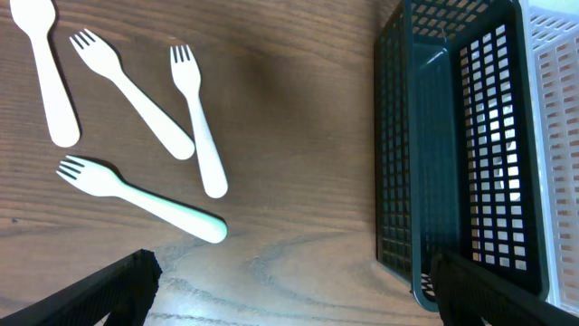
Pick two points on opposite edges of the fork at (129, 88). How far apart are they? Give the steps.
Actual span ~ 15.8 cm
Opposite edges: (77, 34), (192, 154)
Span in pixels = sqrt((192 - 77)**2 + (154 - 34)**2) = 166 px
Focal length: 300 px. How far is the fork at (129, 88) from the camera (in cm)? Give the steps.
Depth = focal length * actual span / span in pixels = 300 * 15.8 / 166 = 28.6 cm
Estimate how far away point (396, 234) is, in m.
0.265
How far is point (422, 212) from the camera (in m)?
0.322
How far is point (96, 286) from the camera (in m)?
0.069
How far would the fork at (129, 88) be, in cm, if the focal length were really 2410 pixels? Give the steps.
Depth = focal length * actual span / span in pixels = 2410 * 15.8 / 166 = 229.4 cm
